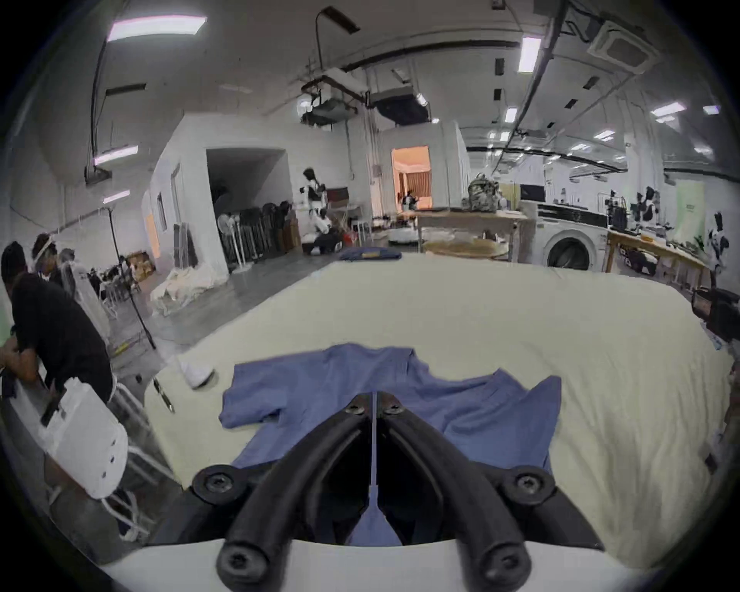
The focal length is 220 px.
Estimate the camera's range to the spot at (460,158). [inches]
Roughly 206.5 in.
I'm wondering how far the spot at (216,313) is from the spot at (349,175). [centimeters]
Roughly 530.2 cm in a straight line.
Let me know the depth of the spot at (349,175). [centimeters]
Somewhere near 575.1 cm.
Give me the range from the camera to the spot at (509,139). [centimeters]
Estimated at 543.7 cm.
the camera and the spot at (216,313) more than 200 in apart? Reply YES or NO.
NO.
